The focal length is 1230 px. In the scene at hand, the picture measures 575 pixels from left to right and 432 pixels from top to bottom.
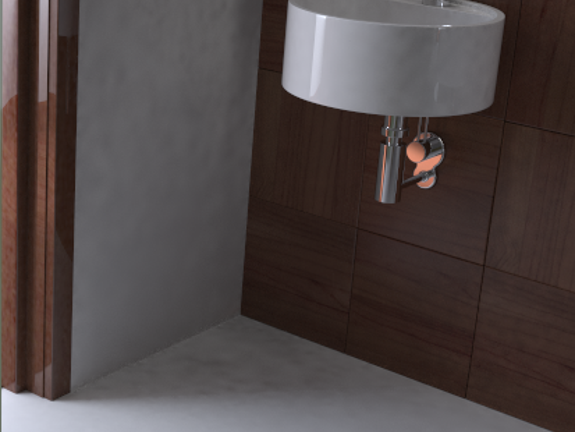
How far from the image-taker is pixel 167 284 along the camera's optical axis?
285cm

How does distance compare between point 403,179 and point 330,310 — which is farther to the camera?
point 330,310

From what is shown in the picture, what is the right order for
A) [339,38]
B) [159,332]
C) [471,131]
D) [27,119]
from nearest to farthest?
[339,38] < [27,119] < [471,131] < [159,332]

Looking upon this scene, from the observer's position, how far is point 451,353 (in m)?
2.79

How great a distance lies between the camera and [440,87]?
229cm

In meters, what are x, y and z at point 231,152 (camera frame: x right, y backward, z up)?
(-0.13, -2.92, 0.15)

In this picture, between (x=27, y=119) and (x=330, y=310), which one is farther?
(x=330, y=310)

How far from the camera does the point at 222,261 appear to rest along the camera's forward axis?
9.85 feet

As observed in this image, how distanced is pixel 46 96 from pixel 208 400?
2.48ft

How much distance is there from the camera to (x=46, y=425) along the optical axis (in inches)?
98.6

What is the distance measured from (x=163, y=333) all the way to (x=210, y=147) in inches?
17.7

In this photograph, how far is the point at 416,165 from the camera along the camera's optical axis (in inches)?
107

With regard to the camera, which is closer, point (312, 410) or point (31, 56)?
point (31, 56)

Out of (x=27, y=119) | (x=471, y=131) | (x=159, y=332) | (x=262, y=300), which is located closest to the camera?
(x=27, y=119)

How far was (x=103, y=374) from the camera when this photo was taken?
108 inches

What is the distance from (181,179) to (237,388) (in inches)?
19.1

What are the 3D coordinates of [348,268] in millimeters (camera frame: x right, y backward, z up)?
(140, -2898, -121)

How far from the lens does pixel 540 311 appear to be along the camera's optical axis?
2.64m

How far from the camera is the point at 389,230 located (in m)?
2.81

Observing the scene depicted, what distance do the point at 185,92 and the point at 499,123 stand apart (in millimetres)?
672

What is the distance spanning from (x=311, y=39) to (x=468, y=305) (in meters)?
0.75

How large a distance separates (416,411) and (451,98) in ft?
2.49

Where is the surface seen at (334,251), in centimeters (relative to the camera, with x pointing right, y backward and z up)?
(11, -291, -8)
